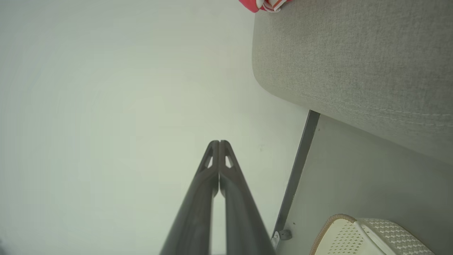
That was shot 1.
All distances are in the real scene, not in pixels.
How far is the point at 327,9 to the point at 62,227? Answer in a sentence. Measured point to point, the point at 327,9 and the point at 62,227 are 1099 mm apart.
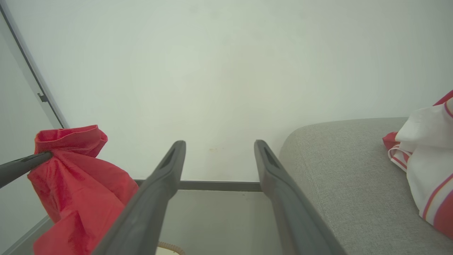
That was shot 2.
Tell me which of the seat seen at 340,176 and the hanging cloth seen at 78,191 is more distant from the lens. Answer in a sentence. Of the seat seen at 340,176 and the hanging cloth seen at 78,191, the one farther from the camera is the seat.
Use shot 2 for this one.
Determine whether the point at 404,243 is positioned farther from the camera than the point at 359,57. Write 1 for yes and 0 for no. 0
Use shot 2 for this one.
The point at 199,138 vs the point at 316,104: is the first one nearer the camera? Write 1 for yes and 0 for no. 0
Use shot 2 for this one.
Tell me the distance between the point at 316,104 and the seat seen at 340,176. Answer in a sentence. Measured point to point, the point at 316,104 and the seat seen at 340,176 are 290 mm apart.
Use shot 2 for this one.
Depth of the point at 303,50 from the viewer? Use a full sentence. The distance from the camera to the point at 303,50 comes out to 444 mm.
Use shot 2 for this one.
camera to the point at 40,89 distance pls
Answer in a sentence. The z-distance from the camera to the point at 40,89 is 636 mm.
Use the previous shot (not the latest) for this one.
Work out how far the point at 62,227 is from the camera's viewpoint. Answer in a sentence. The camera is separated from the point at 62,227 by 699 mm.
